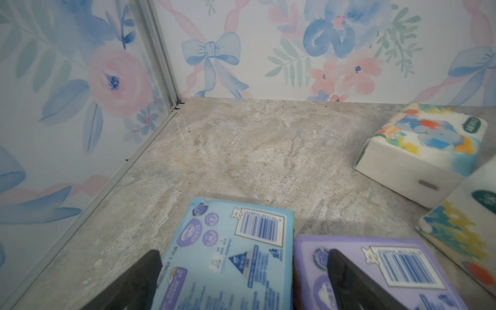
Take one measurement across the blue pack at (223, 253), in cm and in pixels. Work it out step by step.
Actual size ≈ 9.2 cm
Endpoints: (165, 253), (292, 255)
Size in the image = √((292 − 165)² + (255 − 253)²) = 127 px
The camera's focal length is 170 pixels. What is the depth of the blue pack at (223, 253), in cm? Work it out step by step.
Distance from the camera = focal length × actual size / size in the image = 170 × 9.2 / 127 = 12.3 cm
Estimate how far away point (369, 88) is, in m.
0.395
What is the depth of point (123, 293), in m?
0.066
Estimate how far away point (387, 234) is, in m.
0.184
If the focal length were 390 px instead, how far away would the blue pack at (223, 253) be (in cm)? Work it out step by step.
Distance from the camera = focal length × actual size / size in the image = 390 × 9.2 / 127 = 28.3 cm
